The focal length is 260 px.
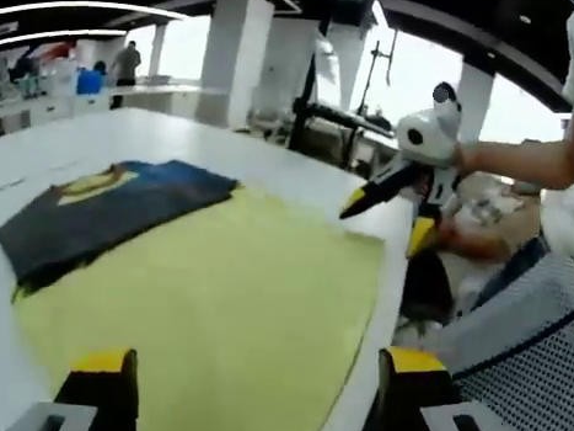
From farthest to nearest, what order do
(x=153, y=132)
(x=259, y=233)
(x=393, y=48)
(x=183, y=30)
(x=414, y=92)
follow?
1. (x=183, y=30)
2. (x=414, y=92)
3. (x=393, y=48)
4. (x=153, y=132)
5. (x=259, y=233)

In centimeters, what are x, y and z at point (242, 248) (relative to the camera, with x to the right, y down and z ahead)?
(-4.7, 3.4, 27.1)

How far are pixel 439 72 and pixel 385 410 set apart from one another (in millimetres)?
4581

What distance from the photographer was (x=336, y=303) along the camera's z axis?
0.23 m

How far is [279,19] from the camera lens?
3.84 m

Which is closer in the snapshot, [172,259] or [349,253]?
[172,259]

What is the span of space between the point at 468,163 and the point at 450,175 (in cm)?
5.6

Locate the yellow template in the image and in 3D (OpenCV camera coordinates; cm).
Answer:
[221,322], at (-4.8, 7.9, 17.9)

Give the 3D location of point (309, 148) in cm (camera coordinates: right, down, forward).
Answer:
(20.5, -60.3, 229.6)

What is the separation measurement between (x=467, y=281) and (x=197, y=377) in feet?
2.93

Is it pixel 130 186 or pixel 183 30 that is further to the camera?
pixel 183 30

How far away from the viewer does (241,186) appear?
401mm

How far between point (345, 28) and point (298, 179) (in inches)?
179.45

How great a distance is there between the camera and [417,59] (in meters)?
3.23

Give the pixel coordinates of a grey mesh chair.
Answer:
(541,347)

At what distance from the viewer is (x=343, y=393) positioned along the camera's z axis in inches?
5.79

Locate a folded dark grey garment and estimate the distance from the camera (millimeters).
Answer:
[106,217], 246 millimeters

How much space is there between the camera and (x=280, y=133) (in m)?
2.64

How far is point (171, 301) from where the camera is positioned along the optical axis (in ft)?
0.60

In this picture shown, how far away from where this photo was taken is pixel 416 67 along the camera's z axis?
327.3 cm
